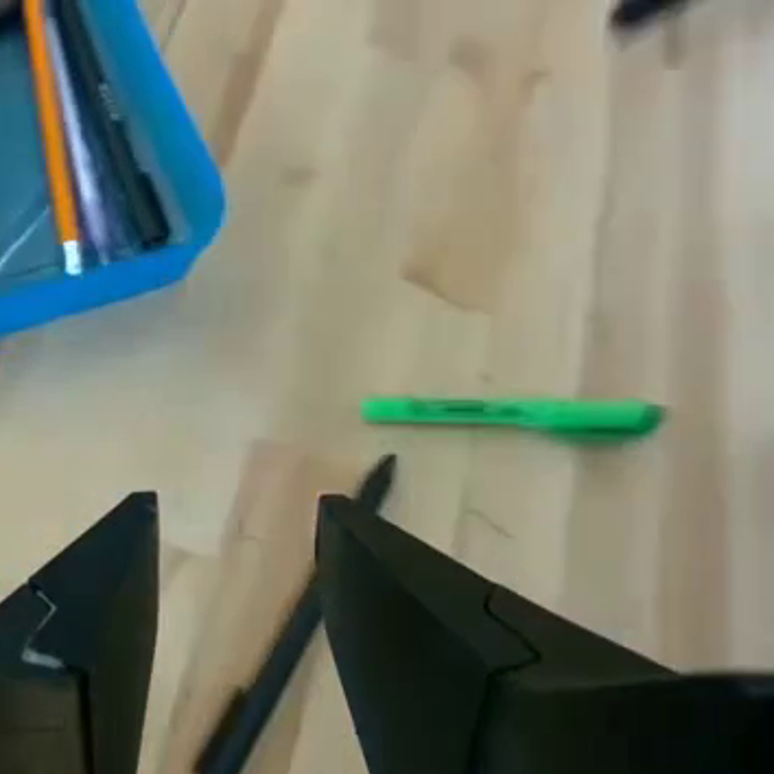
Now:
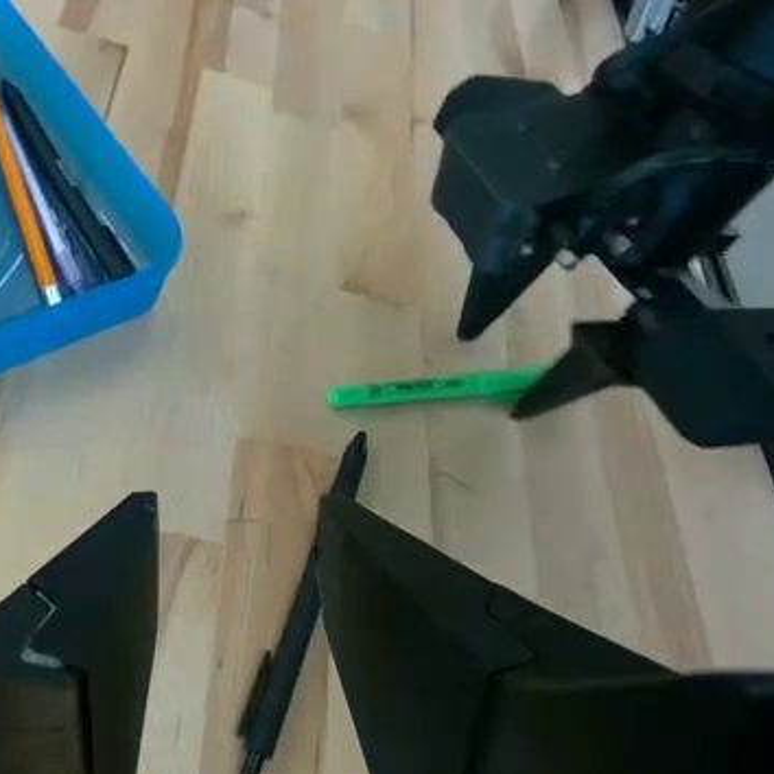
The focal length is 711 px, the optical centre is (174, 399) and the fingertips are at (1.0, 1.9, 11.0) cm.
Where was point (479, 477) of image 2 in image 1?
[518, 522]
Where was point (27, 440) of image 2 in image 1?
[20, 416]
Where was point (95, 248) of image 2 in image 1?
[129, 199]
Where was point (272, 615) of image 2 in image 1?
[253, 647]
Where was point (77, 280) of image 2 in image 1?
[102, 238]
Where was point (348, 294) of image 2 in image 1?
[410, 285]
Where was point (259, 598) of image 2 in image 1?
[244, 627]
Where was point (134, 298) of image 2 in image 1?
[164, 268]
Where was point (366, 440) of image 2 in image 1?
[395, 463]
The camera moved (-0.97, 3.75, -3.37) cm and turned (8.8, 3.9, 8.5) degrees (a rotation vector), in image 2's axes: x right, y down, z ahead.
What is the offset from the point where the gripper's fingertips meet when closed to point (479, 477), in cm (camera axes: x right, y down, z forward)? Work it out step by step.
In image 1: (518, 522)
Lens distortion: small
Corrected for the turn = (518, 522) rotated by (-8.8, -3.9, -8.5) degrees = (493, 583)
Shift in y = 583 - 477 = 106 px
Pixels from centre = 583 - 399 = 184 px
Depth = (focal length * move down - pixels from centre * move ahead) / shift = (711 * 3.75 - 184 * (-3.37)) / 106 = (2666.25 - (-620.08)) / 106 = 3286.33 / 106 = 31.0 cm
Right of the camera = (x - centre x) * depth / focal length = (479 - 174) * 31.0 / 711 = 13.3 cm
Down from the camera = (y - centre y) * depth / focal length = (477 - 399) * 31.0 / 711 = 3.4 cm
Offset = (right, down, depth) - fingertips = (13.3, 3.4, 31.0) - (1.0, 1.9, 11.0) = (12.3, 1.5, 20.0) cm
If I closed now, would that point be between the fingertips? no
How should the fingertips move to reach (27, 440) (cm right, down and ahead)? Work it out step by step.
In image 1: (20, 416)
Lens distortion: small
Corrected for the turn = (20, 416) rotated by (-8.8, -3.9, -8.5) degrees = (-22, 555)
Shift in y = 555 - 440 = 115 px
Pixels from centre = 555 - 399 = 156 px
Depth = (focal length * move down - pixels from centre * move ahead) / shift = (711 * 3.75 - 156 * (-3.37)) / 115 = (2666.25 - (-525.72)) / 115 = 3191.97 / 115 = 27.8 cm
Right of the camera = (x - centre x) * depth / focal length = (27 - 174) * 27.8 / 711 = -5.7 cm
Down from the camera = (y - centre y) * depth / focal length = (440 - 399) * 27.8 / 711 = 1.6 cm
Offset = (right, down, depth) - fingertips = (-5.7, 1.6, 27.8) - (1.0, 1.9, 11.0) = (-6.7, -0.3, 16.8) cm
If I closed now, would that point be between the fingertips? no
